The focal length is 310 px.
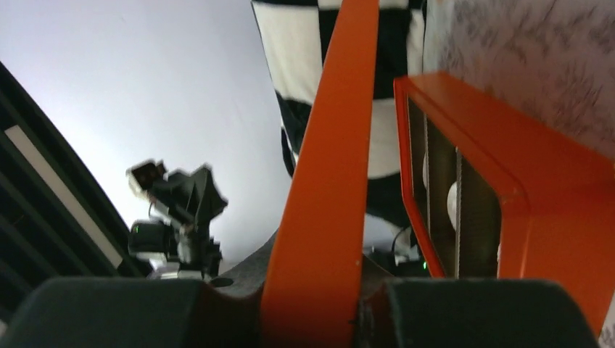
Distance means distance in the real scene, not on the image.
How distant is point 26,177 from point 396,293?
2387 mm

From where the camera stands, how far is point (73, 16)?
0.679 m

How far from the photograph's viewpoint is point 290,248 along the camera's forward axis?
74 millimetres

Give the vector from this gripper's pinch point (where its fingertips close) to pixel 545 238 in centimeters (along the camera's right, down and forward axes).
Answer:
(11.6, 1.1, 0.3)

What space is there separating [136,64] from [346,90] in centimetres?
78.4

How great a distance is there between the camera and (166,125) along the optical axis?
0.825 m

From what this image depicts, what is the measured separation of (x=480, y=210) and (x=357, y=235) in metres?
0.244

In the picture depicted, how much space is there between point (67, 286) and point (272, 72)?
1.909 ft

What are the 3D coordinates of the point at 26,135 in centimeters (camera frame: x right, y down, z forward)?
(-164.3, -24.1, 179.3)

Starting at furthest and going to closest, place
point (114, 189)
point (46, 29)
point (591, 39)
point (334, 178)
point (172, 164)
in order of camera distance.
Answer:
1. point (114, 189)
2. point (172, 164)
3. point (46, 29)
4. point (591, 39)
5. point (334, 178)

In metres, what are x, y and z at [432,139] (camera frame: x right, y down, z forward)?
(0.141, -0.044, 0.361)

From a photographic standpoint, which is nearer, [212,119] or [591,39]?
[591,39]

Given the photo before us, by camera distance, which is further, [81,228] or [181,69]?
[81,228]

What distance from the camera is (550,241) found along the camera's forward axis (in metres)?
0.153

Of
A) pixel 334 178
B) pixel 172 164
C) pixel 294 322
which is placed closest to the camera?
pixel 294 322

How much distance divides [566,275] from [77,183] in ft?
8.378

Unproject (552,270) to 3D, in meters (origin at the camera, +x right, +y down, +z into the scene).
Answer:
(0.126, 0.048, 0.161)

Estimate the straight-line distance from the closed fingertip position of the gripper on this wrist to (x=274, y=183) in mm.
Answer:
775

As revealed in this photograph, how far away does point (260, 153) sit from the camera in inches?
33.94

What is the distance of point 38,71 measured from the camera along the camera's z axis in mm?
755

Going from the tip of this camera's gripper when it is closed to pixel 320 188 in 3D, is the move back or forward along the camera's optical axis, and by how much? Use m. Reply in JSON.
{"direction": "back", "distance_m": 0.064}

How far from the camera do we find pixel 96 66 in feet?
2.433

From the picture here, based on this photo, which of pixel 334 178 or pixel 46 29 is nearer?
pixel 334 178

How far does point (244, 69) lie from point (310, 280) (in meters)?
0.731

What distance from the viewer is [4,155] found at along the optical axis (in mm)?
1678

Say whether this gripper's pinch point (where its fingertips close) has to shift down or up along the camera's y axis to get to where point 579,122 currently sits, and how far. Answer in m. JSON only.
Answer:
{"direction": "up", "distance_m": 0.051}

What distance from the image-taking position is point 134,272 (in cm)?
246.5
